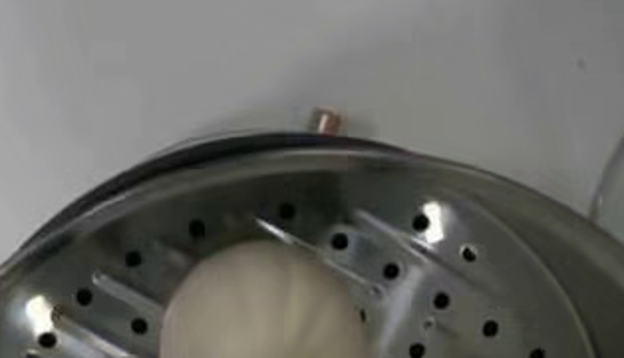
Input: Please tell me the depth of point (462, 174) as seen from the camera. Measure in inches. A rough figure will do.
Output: 7 in
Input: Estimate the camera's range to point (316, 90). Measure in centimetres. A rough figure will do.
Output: 41 cm
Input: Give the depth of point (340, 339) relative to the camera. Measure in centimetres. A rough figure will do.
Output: 23 cm
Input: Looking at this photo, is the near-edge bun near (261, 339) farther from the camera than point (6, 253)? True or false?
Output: False
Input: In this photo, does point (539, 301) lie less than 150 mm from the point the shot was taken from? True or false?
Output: False
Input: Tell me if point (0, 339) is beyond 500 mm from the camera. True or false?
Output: False
